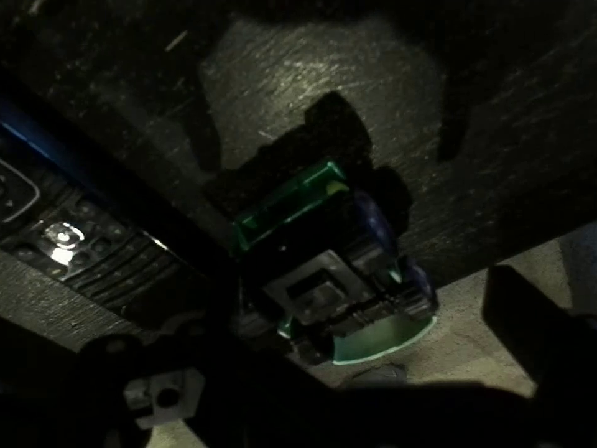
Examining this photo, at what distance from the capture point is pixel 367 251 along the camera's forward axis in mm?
158

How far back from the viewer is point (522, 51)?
0.157 meters

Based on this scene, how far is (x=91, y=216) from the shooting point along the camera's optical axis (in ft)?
0.535

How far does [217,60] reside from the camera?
0.487 feet

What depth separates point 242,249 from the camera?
7.39 inches

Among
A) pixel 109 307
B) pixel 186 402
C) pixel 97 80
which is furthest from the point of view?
pixel 109 307

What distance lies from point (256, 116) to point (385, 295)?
8.3 cm

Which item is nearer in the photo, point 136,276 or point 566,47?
point 566,47

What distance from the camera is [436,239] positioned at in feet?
0.707

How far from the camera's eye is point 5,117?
14.0 cm

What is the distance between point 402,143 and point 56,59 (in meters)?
0.124

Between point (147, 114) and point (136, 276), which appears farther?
point (136, 276)

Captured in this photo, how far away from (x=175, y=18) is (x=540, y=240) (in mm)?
188

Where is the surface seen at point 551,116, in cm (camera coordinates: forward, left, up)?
(17.5, -9.4, 4.0)

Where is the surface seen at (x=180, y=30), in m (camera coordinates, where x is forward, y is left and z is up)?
(0.141, 0.037, 0.060)

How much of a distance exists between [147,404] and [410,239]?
14.1 centimetres

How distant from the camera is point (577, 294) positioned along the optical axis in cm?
89.7

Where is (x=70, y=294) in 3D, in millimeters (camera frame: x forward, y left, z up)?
(217, 111, -34)

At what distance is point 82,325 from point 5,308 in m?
0.037

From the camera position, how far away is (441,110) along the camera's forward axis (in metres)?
0.169

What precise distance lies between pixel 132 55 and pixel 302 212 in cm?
8.1

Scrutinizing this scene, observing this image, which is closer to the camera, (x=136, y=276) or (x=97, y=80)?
(x=97, y=80)

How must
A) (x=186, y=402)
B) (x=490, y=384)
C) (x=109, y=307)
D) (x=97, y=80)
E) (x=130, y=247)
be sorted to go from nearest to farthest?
(x=186, y=402) → (x=97, y=80) → (x=130, y=247) → (x=109, y=307) → (x=490, y=384)
